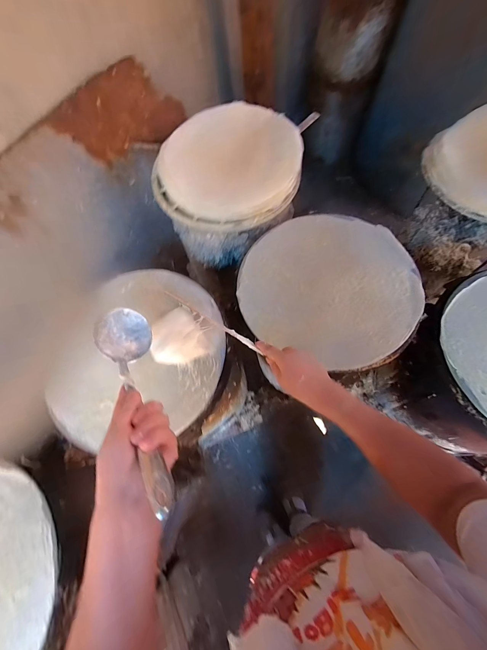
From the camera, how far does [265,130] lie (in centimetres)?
68.1

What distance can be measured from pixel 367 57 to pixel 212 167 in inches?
60.80

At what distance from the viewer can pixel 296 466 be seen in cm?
114.3

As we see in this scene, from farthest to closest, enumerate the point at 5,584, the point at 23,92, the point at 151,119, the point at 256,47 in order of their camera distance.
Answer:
1. the point at 256,47
2. the point at 151,119
3. the point at 23,92
4. the point at 5,584

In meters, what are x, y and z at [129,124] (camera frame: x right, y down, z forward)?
(-0.333, -0.586, 0.771)

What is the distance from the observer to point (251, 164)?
658 mm

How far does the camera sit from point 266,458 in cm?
119.9

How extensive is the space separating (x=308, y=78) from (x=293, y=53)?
0.152m

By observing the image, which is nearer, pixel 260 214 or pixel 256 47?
pixel 260 214

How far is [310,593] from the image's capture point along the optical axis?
25.9 cm

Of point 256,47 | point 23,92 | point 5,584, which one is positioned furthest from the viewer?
point 256,47

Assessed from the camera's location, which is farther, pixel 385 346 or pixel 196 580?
pixel 196 580

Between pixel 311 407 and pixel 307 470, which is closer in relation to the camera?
pixel 311 407

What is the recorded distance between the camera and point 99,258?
33.95 inches

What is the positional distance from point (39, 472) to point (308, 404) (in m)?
0.483

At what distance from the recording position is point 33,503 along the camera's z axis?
0.434m

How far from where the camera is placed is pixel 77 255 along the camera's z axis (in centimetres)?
79.1

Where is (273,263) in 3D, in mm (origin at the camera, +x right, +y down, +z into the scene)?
(67, -138, 592)

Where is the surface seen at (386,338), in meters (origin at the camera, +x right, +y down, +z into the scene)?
(0.271, 0.025, 0.499)

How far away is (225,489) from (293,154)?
4.283ft

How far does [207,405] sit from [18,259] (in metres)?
0.619

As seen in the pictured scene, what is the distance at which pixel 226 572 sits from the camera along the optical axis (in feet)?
3.644

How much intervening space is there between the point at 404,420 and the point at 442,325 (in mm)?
361
